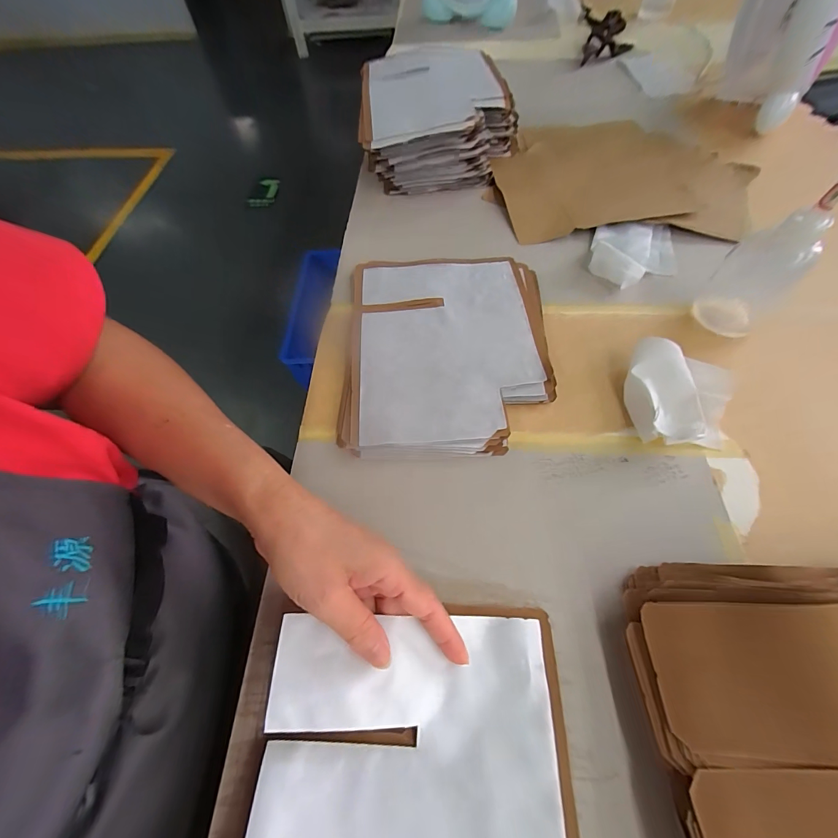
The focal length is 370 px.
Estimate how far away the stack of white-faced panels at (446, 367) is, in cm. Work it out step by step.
Opposite edges: (344, 372), (553, 372)
Actual size ≈ 22.0 cm
Size in pixels = 553 − 344 = 209 px
Distance from the camera = focal length × actual size / size in pixels = 370 × 22.0 / 209 = 38.9 cm
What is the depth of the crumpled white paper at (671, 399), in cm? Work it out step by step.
Opposite edges: (667, 339), (667, 444)
Actual size ≈ 9.6 cm
Size in pixels = 444 − 339 = 105 px
Distance from the camera = focal length × actual size / size in pixels = 370 × 9.6 / 105 = 33.8 cm
